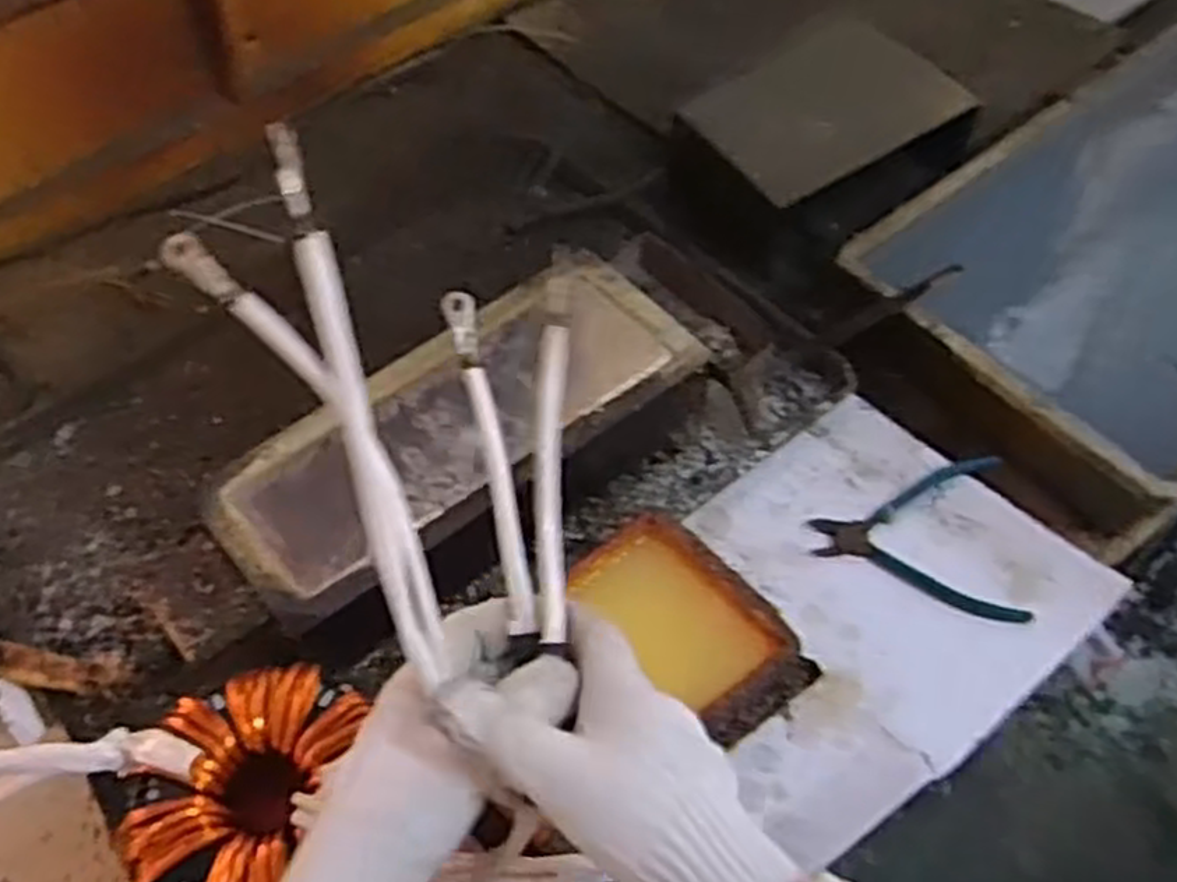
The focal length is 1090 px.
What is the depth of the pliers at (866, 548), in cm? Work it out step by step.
Edge pixels: (806, 521), (1031, 620)
True span across the line of sight ≈ 16.8 cm
Apparent span = √((1031 − 806)² + (620 − 521)²) = 246 px
Depth = focal length × true span / apparent span = 1090 × 16.8 / 246 = 74.4 cm
